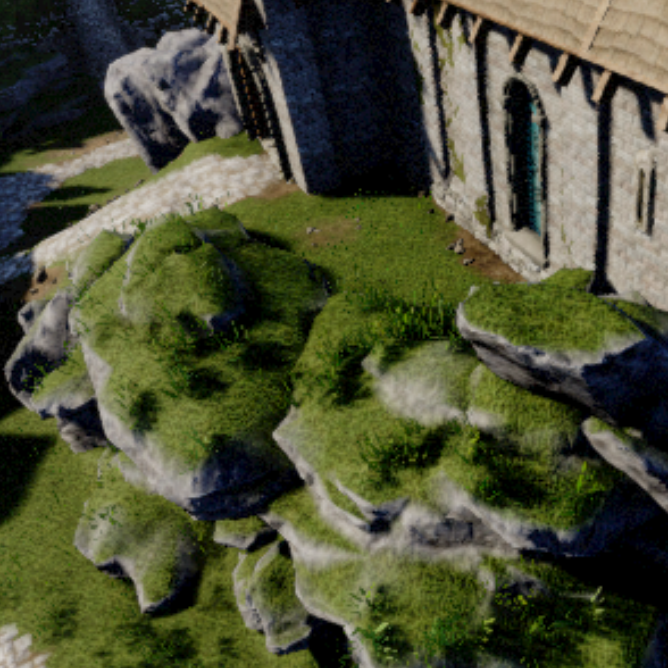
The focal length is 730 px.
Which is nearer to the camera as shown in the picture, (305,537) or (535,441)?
(535,441)

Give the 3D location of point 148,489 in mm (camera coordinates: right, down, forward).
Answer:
(-3970, 3323, 18085)

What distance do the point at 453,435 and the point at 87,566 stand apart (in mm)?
9958

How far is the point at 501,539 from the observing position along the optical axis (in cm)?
1151

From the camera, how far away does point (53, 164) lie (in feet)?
115

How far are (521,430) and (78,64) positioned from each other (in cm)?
4033

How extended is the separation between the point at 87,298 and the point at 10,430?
5.77 metres

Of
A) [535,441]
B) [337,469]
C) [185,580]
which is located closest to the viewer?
[535,441]

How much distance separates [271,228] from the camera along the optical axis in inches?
769

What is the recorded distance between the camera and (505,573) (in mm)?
11440

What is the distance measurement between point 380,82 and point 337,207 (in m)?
3.67

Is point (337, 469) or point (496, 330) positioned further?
point (337, 469)

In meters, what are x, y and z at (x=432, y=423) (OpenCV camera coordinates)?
(1.69, 1.41, 12.18)

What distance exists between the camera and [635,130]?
1090 centimetres

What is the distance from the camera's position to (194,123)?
25.0 m

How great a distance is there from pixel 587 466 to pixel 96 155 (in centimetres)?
3010

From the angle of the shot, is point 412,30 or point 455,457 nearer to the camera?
point 455,457

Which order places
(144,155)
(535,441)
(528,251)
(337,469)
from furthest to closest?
(144,155), (528,251), (337,469), (535,441)

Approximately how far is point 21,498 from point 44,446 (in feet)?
5.09

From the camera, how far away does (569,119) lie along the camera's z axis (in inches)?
478

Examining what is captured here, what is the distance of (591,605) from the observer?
36.4ft

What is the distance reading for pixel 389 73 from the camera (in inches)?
758

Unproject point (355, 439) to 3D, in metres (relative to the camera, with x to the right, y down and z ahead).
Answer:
(0.46, 1.69, 12.78)
